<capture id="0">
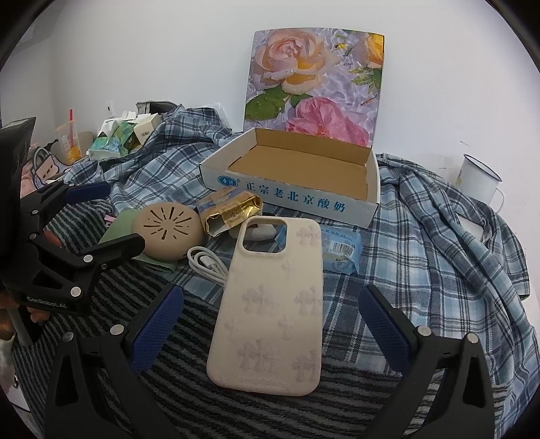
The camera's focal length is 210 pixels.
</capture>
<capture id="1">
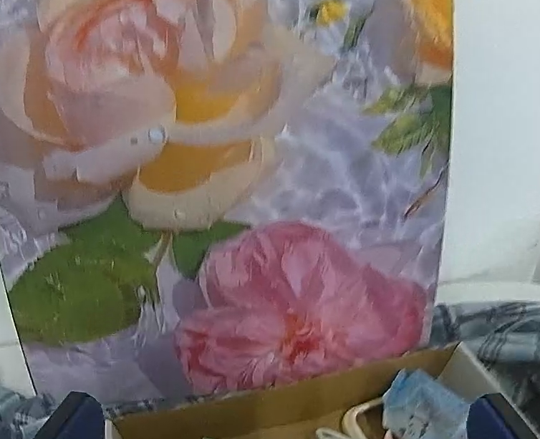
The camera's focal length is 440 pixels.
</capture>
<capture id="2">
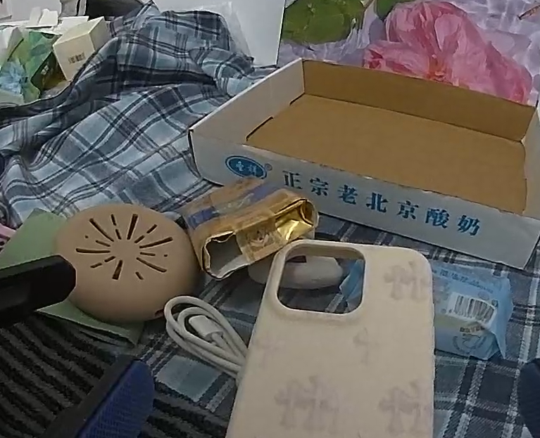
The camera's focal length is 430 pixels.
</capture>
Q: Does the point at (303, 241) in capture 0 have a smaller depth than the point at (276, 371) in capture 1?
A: yep
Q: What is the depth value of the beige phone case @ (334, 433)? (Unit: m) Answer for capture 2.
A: 0.134
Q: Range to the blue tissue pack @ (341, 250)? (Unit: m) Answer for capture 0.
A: 0.177
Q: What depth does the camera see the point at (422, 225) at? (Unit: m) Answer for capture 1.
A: 0.288
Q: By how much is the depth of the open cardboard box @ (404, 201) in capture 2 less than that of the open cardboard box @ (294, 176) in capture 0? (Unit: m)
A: 0.082
